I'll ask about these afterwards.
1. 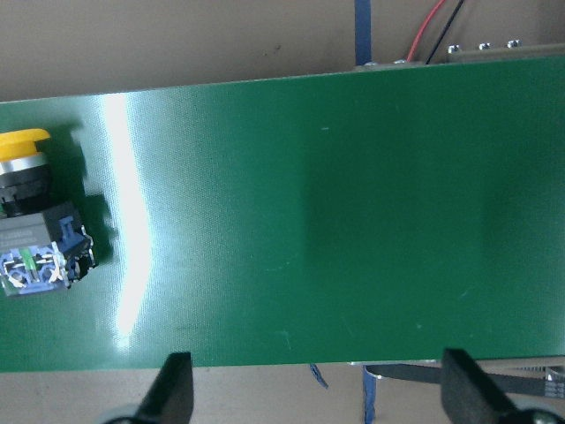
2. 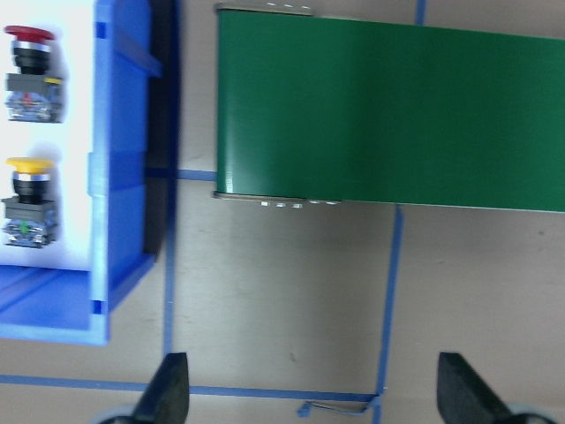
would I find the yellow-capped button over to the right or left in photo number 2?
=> left
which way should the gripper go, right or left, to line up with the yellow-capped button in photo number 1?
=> left
